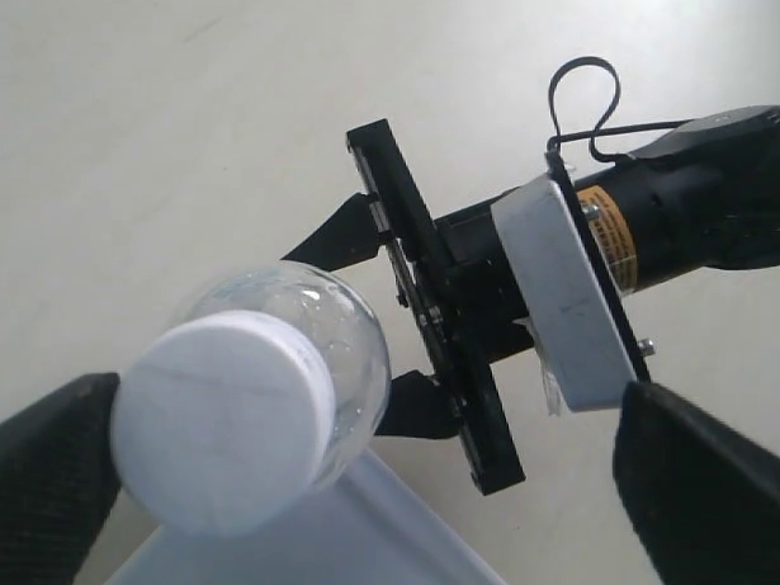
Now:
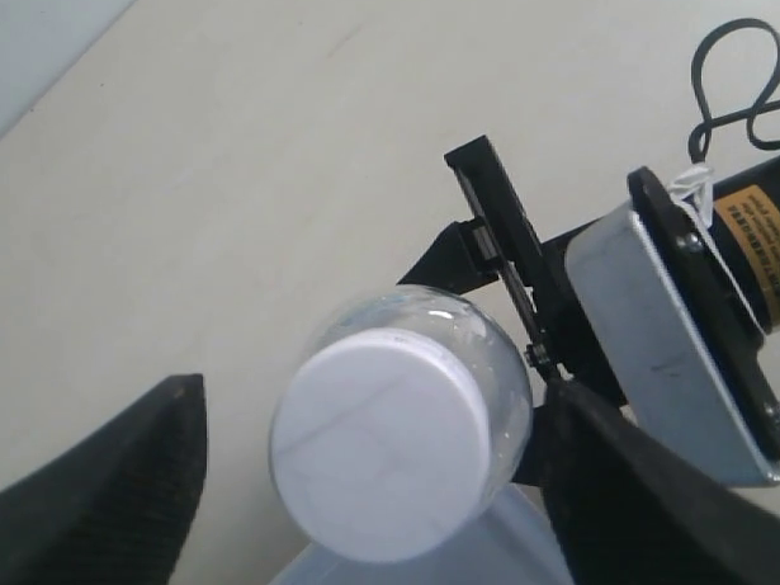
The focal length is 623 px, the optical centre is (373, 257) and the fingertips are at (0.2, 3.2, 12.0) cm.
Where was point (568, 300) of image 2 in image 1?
[468, 265]
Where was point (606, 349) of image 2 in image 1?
[526, 295]
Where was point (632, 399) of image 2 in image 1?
[543, 337]
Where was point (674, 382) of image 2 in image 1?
[579, 320]
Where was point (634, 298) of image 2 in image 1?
[552, 251]
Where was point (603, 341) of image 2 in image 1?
[523, 288]
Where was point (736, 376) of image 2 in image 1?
[621, 315]
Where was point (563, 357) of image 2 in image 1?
[457, 317]
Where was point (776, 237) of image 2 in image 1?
[614, 225]
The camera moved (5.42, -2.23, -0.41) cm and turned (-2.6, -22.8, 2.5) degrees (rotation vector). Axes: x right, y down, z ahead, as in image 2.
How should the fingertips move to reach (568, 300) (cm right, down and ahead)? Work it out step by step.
Match in image 1: (468, 265)
Lens distortion: small
Corrected for the turn = (468, 265) rotated by (2.6, 22.8, -2.5) degrees = (754, 224)
Disparity in x = 754 - 568 = 186 px
Pixels from centre = 754 - 373 = 381 px
Depth = (focal length * move right - pixels from centre * move ahead) / disparity = (623 * 5.42 - 381 * (-0.41)) / 186 = (3376.66 - (-156.21)) / 186 = 3532.87 / 186 = 19.0 cm
Right of the camera = (x - centre x) * depth / focal length = (568 - 373) * 19.0 / 623 = 5.9 cm
Down from the camera = (y - centre y) * depth / focal length = (300 - 257) * 19.0 / 623 = 1.3 cm
From the fingertips = (right, down, depth) - fingertips = (5.9, 1.3, 19.0) - (0.2, 3.2, 12.0) = (5.7, -1.9, 7.0) cm
Would closing now pinch that exact spot? no
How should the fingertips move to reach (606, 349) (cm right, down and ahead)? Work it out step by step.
Match in image 1: (526, 295)
Lens distortion: small
Corrected for the turn = (526, 295) rotated by (2.6, 22.8, -2.5) degrees = (836, 257)
Disparity in x = 836 - 606 = 230 px
Pixels from centre = 836 - 373 = 463 px
Depth = (focal length * move right - pixels from centre * move ahead) / disparity = (623 * 5.42 - 463 * (-0.41)) / 230 = (3376.66 - (-189.83)) / 230 = 3566.49 / 230 = 15.5 cm
Right of the camera = (x - centre x) * depth / focal length = (606 - 373) * 15.5 / 623 = 5.8 cm
Down from the camera = (y - centre y) * depth / focal length = (349 - 257) * 15.5 / 623 = 2.3 cm
From the fingertips = (right, down, depth) - fingertips = (5.8, 2.3, 15.5) - (0.2, 3.2, 12.0) = (5.6, -0.9, 3.5) cm
Would closing now pinch that exact spot? no
